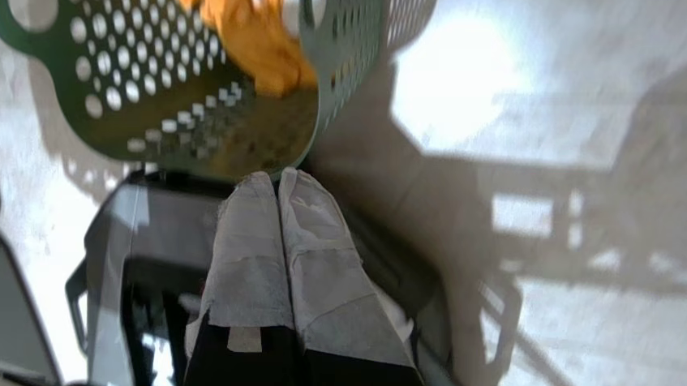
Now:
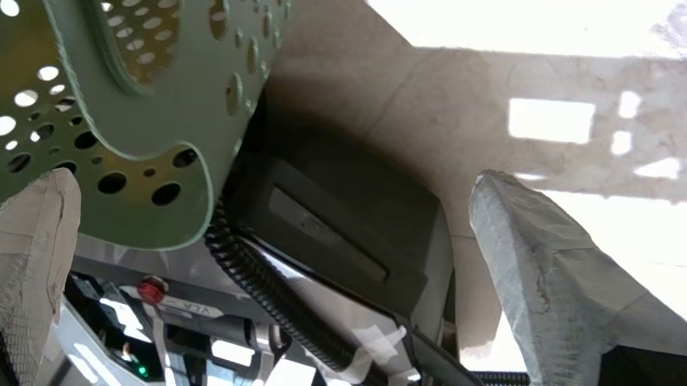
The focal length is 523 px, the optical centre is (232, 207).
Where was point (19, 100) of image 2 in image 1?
[165, 125]
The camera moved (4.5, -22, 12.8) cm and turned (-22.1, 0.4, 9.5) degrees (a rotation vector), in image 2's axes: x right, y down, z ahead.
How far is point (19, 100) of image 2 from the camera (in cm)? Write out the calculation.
Match in image 1: (165, 125)
Lens distortion: small
Corrected for the turn = (165, 125) rotated by (22.1, -0.4, -9.5) degrees = (118, -91)
Shift in y = -91 - 100 = -191 px
Pixels from centre = -91 - 207 = -298 px
Depth = (focal length * move down - pixels from centre * move ahead) / shift = (523 * (-22) - (-298) * 12.8) / (-191) = (-11506 - (-3814.4)) / (-191) = -7691.6 / (-191) = 40.3 cm
